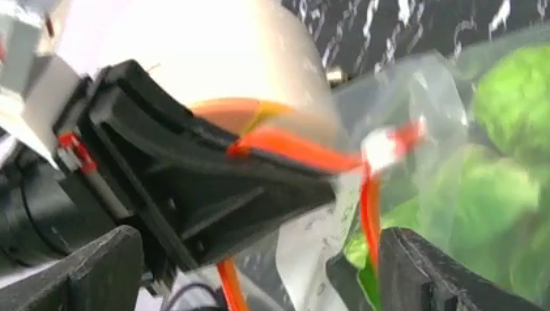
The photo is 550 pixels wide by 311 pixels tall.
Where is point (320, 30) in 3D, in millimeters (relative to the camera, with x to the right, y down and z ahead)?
(59, -157, 721)

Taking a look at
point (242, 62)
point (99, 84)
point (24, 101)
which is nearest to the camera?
point (24, 101)

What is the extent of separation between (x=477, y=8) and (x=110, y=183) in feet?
1.328

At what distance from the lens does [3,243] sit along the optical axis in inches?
10.60

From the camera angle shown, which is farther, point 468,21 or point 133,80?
point 468,21

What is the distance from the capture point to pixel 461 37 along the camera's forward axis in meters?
0.530

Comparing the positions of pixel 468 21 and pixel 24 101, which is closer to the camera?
pixel 24 101

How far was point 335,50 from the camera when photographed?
68.7 cm

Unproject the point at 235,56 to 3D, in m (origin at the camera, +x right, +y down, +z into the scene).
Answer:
(-0.033, -0.084, 0.488)

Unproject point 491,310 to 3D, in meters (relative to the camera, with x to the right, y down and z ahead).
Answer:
(0.034, 0.024, 0.086)

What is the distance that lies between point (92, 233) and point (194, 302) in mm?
337

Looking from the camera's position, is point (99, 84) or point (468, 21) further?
point (468, 21)

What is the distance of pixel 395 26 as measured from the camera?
0.610 metres

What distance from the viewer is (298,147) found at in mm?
279

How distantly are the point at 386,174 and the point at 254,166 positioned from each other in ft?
0.214

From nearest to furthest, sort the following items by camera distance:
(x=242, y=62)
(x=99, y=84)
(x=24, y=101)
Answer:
(x=24, y=101) < (x=99, y=84) < (x=242, y=62)

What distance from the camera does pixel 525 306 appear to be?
89mm

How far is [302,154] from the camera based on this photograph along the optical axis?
0.915 ft

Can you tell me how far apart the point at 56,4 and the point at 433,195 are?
0.629 feet

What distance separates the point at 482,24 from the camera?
51.3cm

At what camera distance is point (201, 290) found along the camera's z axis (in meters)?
0.591

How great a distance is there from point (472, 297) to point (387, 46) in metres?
0.545

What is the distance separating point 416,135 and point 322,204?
58 millimetres
